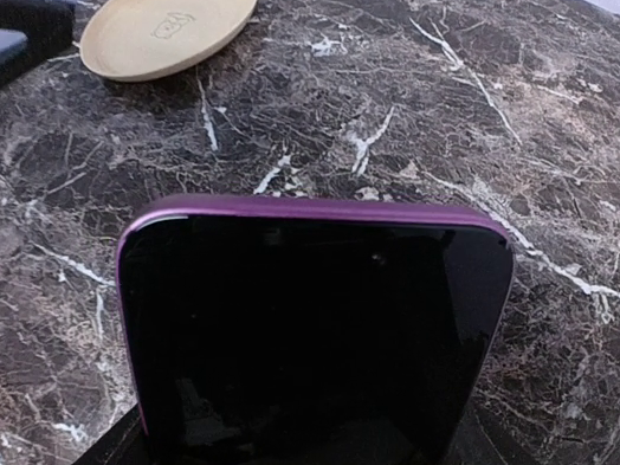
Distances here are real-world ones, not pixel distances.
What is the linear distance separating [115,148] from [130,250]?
30.0cm

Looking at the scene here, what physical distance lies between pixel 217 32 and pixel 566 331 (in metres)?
0.390

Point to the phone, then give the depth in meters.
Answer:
(312, 335), 0.072 meters

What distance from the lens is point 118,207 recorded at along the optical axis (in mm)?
293

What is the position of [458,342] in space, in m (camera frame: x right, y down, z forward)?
(0.030, 0.022, 0.077)

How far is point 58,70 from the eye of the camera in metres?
0.380

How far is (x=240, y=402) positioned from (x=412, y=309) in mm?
39

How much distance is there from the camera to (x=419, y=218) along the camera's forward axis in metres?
0.066

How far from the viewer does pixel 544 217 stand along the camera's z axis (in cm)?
25.7

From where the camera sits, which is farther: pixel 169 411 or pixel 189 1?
pixel 189 1

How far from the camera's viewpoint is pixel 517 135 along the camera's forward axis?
287mm

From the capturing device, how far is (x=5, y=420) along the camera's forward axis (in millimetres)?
226

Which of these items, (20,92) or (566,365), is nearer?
(566,365)

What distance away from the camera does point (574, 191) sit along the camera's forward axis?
263mm

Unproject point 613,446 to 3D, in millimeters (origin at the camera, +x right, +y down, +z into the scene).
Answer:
(197, 141, 187)

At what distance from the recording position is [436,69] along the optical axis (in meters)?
0.321

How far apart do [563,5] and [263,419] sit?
0.509 m

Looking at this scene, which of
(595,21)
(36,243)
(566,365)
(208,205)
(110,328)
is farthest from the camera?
(595,21)
